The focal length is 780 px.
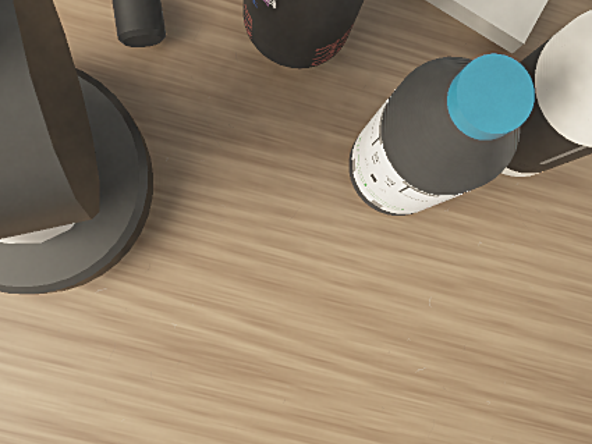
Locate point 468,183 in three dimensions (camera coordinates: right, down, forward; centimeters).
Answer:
(7.5, -1.7, 33.5)

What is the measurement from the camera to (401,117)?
0.332m

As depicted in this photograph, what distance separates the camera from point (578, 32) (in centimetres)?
34.4

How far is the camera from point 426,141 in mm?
322

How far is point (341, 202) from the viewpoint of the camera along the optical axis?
1.520 feet

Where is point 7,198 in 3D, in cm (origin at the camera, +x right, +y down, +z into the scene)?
(-8.9, -0.7, 24.6)

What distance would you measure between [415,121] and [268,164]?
6.04 inches

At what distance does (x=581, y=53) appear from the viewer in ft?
1.106

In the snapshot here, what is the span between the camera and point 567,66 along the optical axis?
343 millimetres

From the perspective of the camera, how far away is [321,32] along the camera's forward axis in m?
0.398

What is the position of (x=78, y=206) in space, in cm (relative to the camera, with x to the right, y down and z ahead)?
(-7.1, -0.5, 25.9)

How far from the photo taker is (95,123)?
42.2cm

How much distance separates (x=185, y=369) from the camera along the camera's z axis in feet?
1.474
